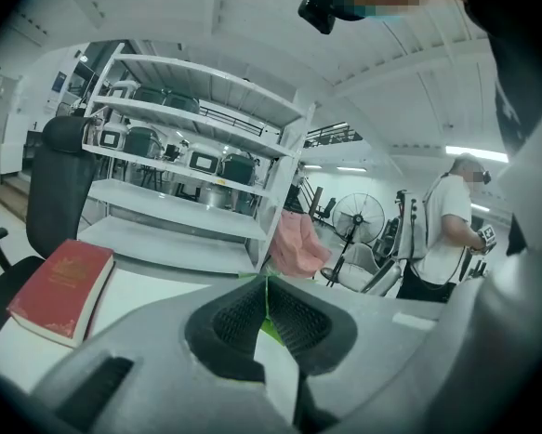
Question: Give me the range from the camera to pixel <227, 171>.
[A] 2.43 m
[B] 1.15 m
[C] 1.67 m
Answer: B

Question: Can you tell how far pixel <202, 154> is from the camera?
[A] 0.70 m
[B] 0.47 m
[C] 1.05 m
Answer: C

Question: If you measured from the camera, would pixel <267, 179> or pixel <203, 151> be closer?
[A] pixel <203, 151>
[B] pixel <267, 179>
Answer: A

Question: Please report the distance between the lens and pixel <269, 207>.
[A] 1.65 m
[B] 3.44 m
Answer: A

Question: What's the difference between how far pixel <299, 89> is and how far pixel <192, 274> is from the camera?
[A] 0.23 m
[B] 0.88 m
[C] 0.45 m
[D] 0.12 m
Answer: A

